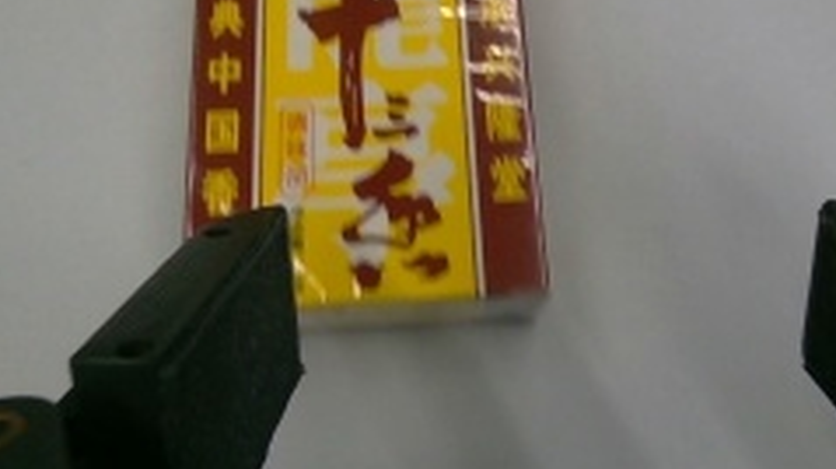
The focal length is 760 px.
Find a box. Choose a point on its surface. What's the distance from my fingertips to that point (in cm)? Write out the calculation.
Where the fingertips would meet: at (548, 239), depth: about 11.2 cm
Box: at (358, 61), depth: about 13.3 cm
Ahead = object depth - fingertip depth = 13.3 - 11.2 = 2.1 cm
Right of the fingertips: about -3.2 cm
Down from the fingertips: about -3.0 cm
Straight-line distance = sqrt(ahead^2 + right^2 + down^2) = sqrt(2.1^2 + (-3.2)^2 + (-3.0)^2) = 4.9 cm
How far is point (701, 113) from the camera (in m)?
0.16
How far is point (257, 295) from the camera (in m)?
0.08
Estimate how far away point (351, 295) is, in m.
0.12
